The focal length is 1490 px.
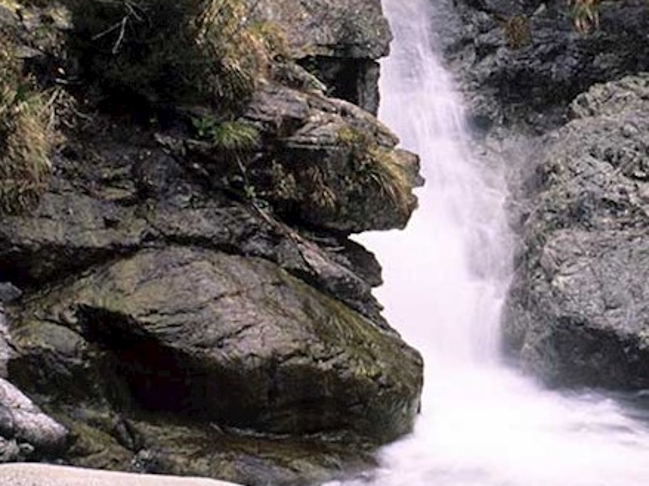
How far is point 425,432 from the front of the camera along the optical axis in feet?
45.9

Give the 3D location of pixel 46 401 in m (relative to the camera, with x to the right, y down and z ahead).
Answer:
(-2.14, 1.23, 11.95)

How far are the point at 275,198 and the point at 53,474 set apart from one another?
4.62 m

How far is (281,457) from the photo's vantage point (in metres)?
12.3

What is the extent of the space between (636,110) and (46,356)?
985 cm

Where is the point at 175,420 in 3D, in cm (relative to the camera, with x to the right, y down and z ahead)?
(-119, 145, 1240)

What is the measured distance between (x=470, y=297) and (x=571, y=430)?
12.0ft

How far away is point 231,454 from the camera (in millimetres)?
12214

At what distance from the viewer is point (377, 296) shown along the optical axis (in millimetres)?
17466

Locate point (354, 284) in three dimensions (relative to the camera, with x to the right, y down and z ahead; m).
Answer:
(0.30, 0.38, 13.97)

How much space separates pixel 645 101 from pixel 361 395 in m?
8.11

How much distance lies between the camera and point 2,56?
13.1m

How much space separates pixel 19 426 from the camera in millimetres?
11504

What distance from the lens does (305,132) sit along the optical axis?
14.0 metres

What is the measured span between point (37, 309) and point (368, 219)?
3.43m

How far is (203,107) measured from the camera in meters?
13.7

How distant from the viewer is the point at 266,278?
13.1 meters

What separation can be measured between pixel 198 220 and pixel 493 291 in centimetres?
619
